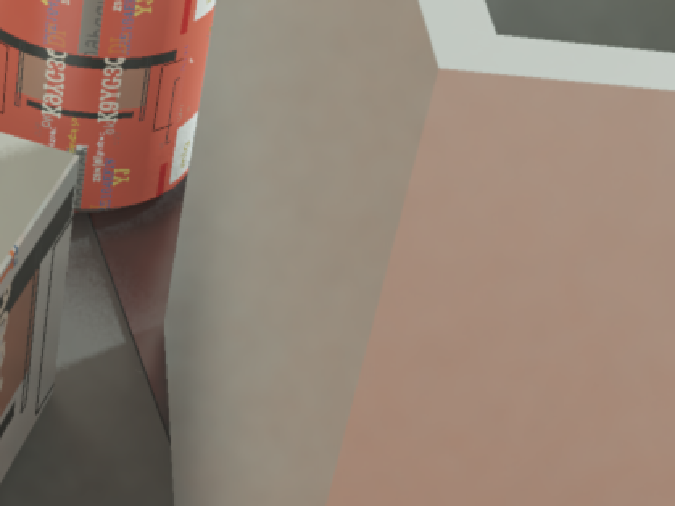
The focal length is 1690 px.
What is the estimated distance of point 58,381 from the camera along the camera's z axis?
0.47 meters

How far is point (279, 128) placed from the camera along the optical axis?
0.32 metres

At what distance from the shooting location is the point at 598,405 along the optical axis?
0.25m

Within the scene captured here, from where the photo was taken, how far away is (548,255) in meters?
0.23

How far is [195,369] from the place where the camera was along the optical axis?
1.366ft

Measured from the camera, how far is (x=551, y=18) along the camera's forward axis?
43.2 centimetres

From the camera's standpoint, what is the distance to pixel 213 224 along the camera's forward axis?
0.40 m

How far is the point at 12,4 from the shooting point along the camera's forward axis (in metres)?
0.48

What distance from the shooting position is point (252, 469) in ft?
1.06
